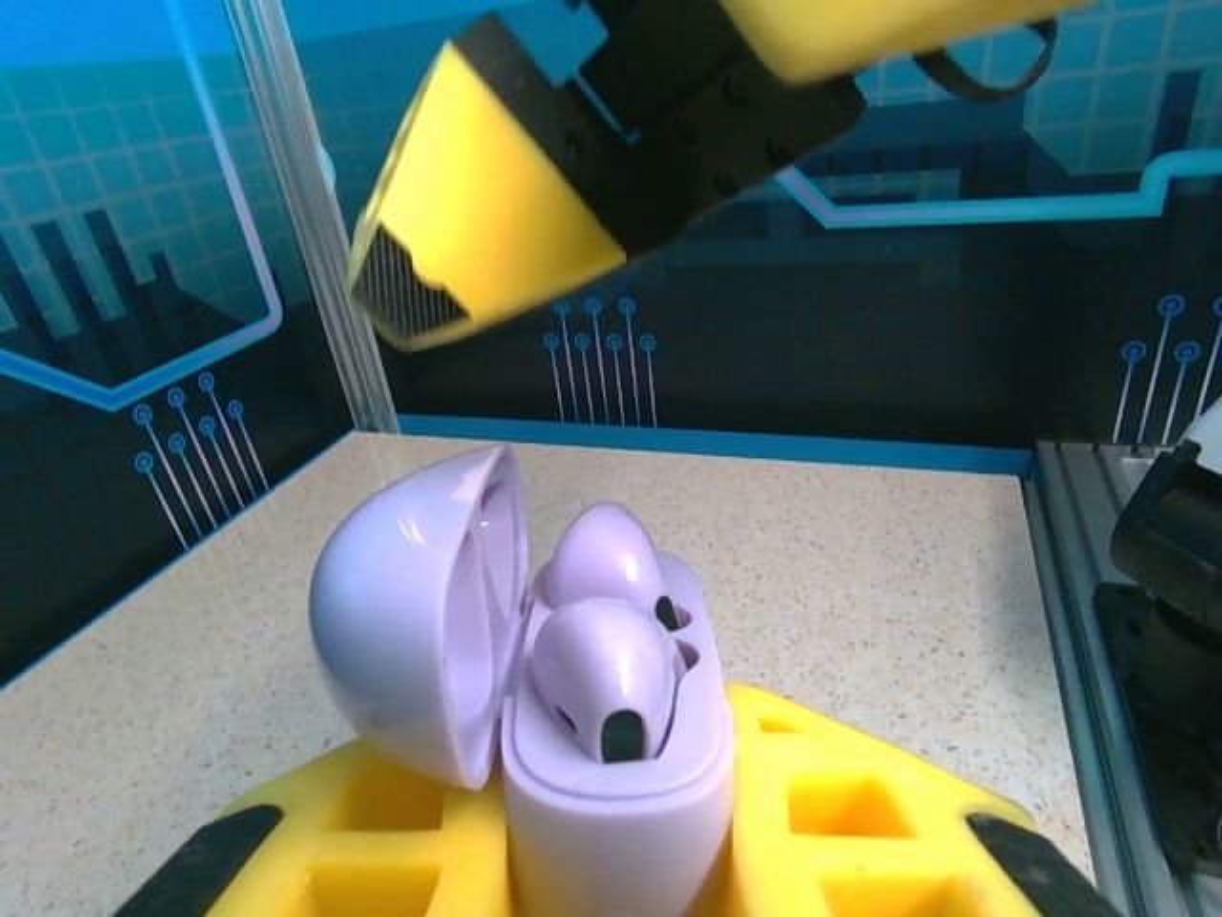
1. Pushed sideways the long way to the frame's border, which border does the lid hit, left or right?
right
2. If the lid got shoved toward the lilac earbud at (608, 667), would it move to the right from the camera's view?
yes
